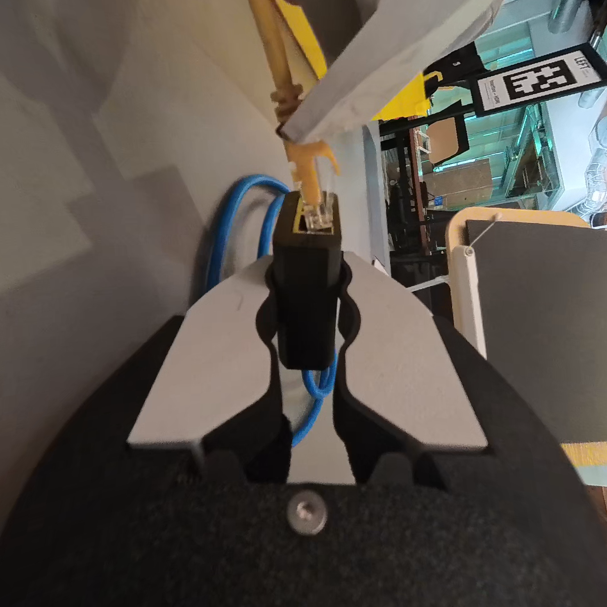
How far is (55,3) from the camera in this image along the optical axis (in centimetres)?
9.9

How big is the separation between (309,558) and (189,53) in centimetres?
19.9

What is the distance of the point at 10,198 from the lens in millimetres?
87

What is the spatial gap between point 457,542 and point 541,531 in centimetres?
1.6

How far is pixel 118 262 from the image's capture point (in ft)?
0.376

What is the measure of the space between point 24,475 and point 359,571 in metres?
0.088

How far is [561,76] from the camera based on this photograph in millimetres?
840

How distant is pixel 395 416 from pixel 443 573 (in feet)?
0.086

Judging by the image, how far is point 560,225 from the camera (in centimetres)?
46.4

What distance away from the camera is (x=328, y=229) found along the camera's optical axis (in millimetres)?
103

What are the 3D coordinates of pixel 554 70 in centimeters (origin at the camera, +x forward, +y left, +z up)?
(86.3, -70.2, 65.1)

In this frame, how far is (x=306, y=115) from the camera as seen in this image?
8.0 centimetres

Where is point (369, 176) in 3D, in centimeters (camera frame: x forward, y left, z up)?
(55.7, -11.5, 22.3)

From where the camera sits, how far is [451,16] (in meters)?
0.062

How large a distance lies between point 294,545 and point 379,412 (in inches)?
1.15

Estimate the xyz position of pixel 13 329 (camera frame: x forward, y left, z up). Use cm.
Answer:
(8.7, 7.4, -0.6)

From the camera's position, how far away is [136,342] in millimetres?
119
